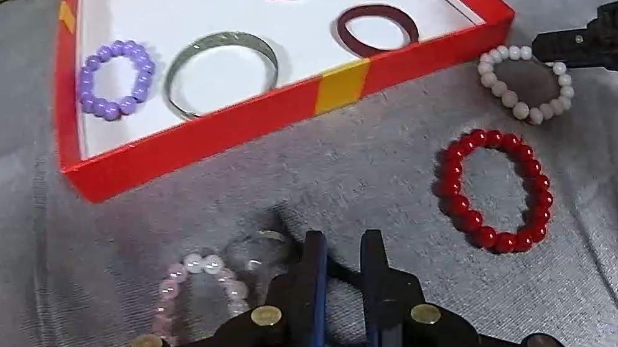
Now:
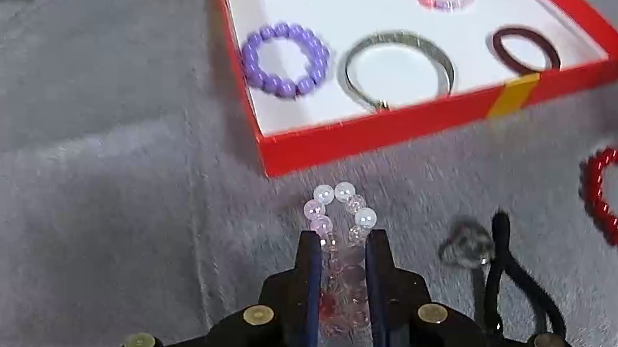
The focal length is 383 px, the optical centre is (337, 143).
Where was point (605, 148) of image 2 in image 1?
[471, 131]
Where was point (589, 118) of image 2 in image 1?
[453, 97]
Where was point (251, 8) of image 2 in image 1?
[99, 28]
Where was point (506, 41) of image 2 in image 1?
[355, 22]
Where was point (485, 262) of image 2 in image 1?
hidden
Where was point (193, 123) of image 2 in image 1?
[39, 155]
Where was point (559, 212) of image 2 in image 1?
[402, 214]
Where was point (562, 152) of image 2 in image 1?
[414, 141]
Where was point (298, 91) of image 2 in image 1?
[121, 111]
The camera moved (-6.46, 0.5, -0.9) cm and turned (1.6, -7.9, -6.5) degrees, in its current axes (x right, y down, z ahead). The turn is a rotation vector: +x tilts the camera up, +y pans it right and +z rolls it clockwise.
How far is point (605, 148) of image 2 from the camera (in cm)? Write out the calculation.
In image 1: (471, 131)
Lens distortion: too large to triangulate
Depth ~ 18.7 cm
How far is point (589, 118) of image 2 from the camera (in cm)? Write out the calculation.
In image 1: (453, 97)
Lens distortion: too large to triangulate
Depth ~ 20.7 cm
